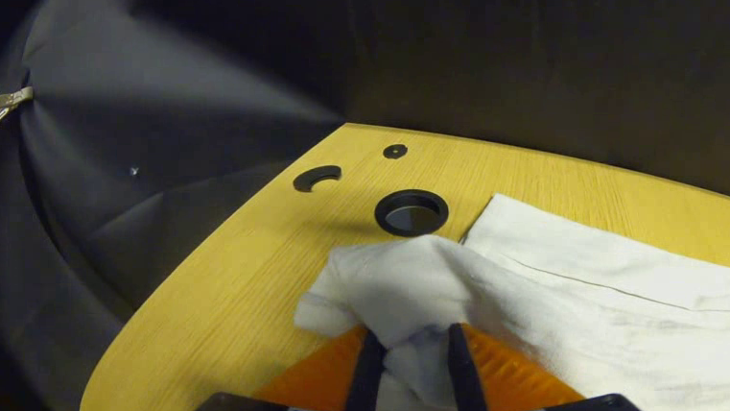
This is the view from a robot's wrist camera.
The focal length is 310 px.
Which sits in front relative to the camera, point (512, 175) or point (483, 366)?
Answer: Point (483, 366), it seems.
Is point (554, 253) nearer to the camera than point (523, 211), or the other way round?
Answer: point (554, 253)
Quick one: point (199, 265) nearer the lens than point (420, 293)? Yes or no?
Answer: no
Range to point (506, 409), in centimetres?
Answer: Roughly 6.1cm.
